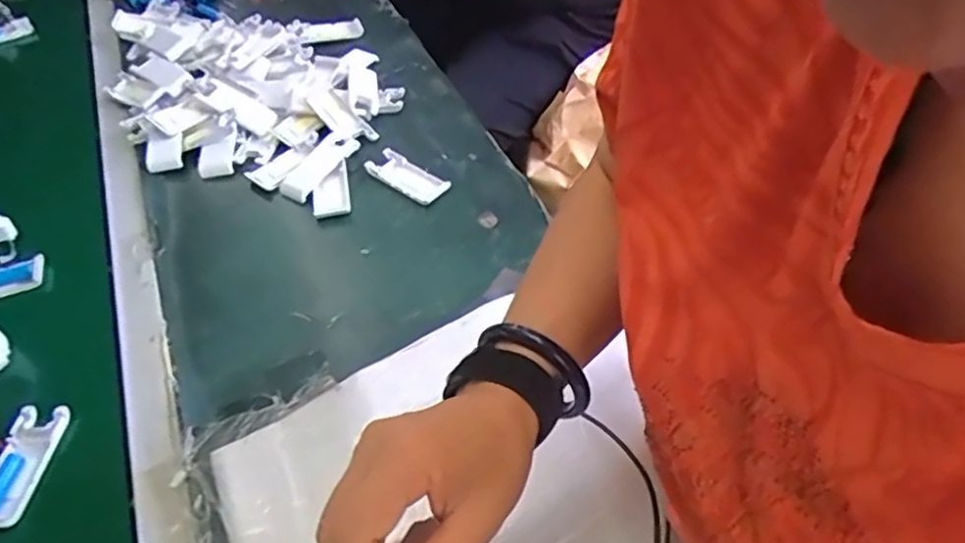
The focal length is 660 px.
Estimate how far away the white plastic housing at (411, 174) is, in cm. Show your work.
Opposite edges: (369, 160), (437, 199)
Physical size ≈ 9.1 cm
Size in pixels = √((437 - 369)² + (199 - 160)²) = 78 px
Depth = focal length × physical size / size in pixels = 660 × 9.1 / 78 = 77.0 cm
